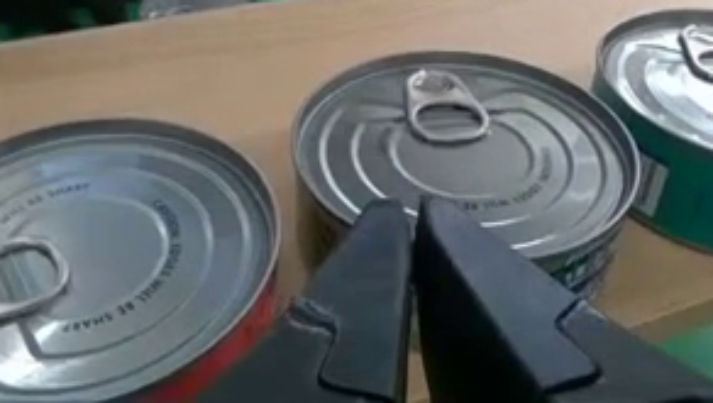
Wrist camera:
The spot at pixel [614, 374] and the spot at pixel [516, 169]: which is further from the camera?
spot at pixel [516, 169]
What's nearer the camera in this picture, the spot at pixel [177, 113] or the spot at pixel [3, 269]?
spot at pixel [3, 269]
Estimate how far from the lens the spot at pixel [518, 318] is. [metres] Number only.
0.074
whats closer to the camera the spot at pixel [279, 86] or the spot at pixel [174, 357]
spot at pixel [174, 357]
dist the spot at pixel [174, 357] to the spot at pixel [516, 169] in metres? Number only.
0.092
